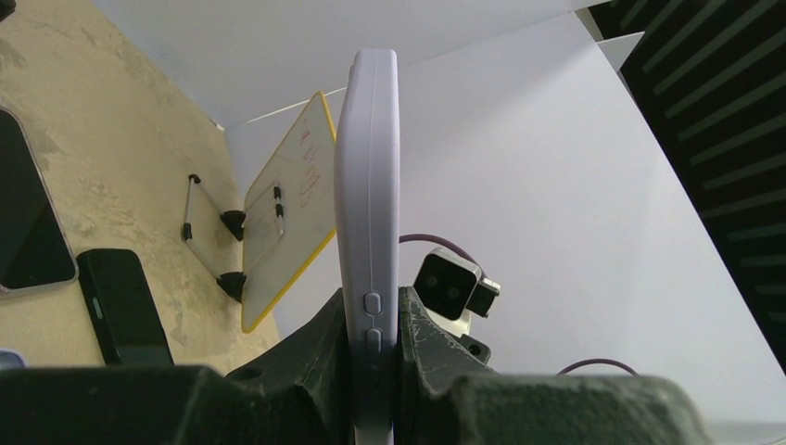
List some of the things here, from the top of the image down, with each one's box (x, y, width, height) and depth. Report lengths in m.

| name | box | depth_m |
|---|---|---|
| small whiteboard | [241, 92, 95, 241] | 0.636 |
| black smartphone | [0, 108, 77, 190] | 0.295 |
| black smartphone | [77, 248, 96, 116] | 0.362 |

